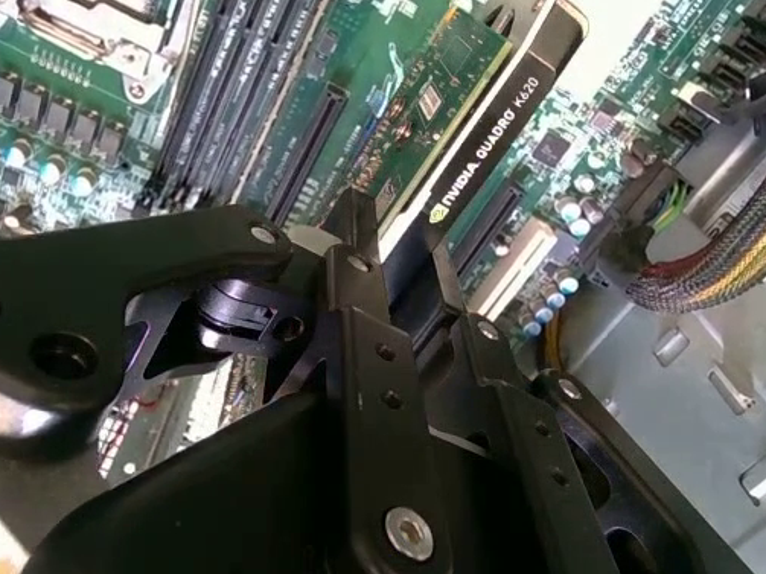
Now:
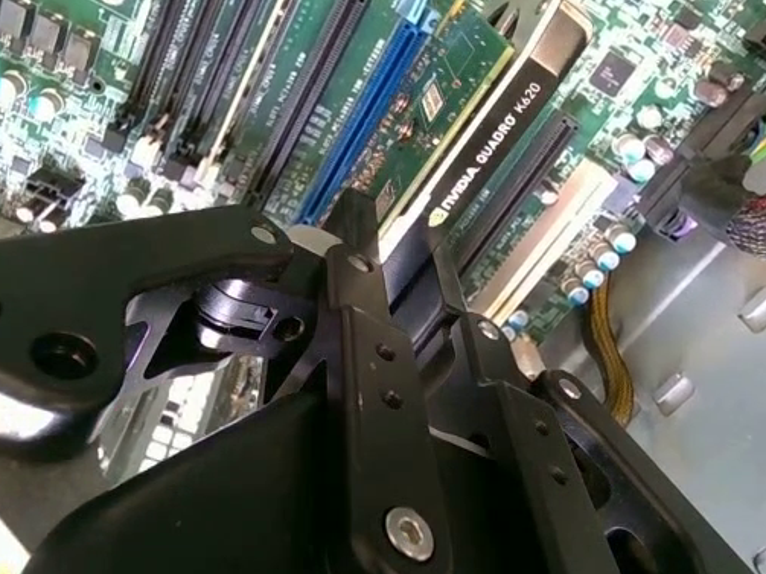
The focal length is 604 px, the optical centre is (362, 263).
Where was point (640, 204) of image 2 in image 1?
[579, 254]
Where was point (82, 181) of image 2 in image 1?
hidden
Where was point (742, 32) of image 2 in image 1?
[656, 116]
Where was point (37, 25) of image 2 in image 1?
[78, 122]
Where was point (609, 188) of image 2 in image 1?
[551, 243]
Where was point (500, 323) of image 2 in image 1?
hidden
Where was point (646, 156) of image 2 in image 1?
[582, 215]
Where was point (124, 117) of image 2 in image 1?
[148, 192]
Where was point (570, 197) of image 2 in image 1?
[519, 250]
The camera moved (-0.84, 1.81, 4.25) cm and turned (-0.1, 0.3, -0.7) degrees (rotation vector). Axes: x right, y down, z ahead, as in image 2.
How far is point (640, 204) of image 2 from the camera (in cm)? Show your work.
Same point in image 1: (579, 254)
Lens distortion: small
Without the rotation = (579, 254) rotated by (0.1, -0.3, 0.7) degrees = (576, 256)
Parallax in x = 576 - 640 = -64 px
Pixels from centre = 576 - 362 = 214 px
Depth = (focal length * move right - pixels from centre * move ahead) / parallax = (604 * (-0.84) - 214 * 4.25) / (-64) = (-507.36 - 909.5) / (-64) = -1416.86 / (-64) = 22.1 cm
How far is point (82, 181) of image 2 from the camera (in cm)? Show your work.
Same point in image 1: hidden, so can't triangulate
Depth by eye ≈ 21.6 cm
